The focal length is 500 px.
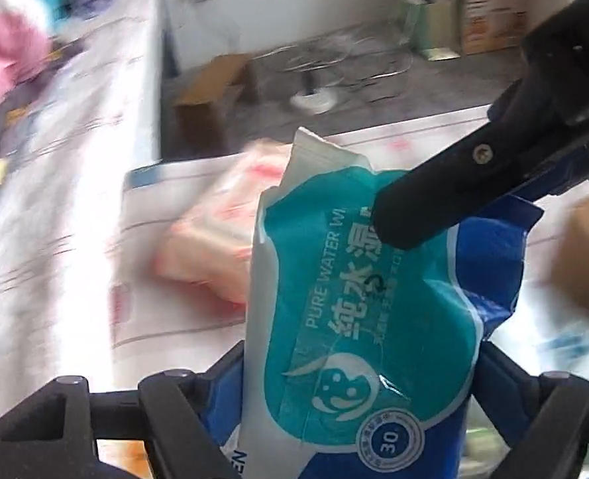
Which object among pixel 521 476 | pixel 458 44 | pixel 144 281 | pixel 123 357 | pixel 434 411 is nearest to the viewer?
pixel 521 476

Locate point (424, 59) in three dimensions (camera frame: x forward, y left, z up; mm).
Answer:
(1692, -466, 667)

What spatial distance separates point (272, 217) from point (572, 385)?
0.296 feet

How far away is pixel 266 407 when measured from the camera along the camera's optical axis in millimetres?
125

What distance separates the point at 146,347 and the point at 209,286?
8.1cm

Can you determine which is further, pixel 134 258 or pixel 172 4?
pixel 172 4

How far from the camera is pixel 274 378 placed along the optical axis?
0.126 meters

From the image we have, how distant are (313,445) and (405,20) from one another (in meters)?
1.818

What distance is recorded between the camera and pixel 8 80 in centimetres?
81.9

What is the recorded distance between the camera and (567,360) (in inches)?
9.89

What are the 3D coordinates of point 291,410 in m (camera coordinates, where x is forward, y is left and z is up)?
(0.124, 0.002, -0.045)

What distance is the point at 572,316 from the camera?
28.0 centimetres

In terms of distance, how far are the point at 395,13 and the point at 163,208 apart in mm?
1526

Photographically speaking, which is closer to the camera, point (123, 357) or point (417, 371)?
point (417, 371)

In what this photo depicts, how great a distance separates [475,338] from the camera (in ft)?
0.391

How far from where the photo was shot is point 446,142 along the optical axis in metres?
0.574

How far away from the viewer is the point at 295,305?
0.427 ft

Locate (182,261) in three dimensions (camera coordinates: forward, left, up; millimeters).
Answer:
(453, 105, -21)

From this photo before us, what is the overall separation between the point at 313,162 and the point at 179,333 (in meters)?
0.326

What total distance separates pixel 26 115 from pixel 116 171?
29.5 centimetres

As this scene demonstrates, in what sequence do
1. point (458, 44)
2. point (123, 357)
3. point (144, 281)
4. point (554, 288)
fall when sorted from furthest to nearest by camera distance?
point (458, 44) > point (144, 281) > point (123, 357) > point (554, 288)

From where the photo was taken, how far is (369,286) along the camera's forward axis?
128 millimetres
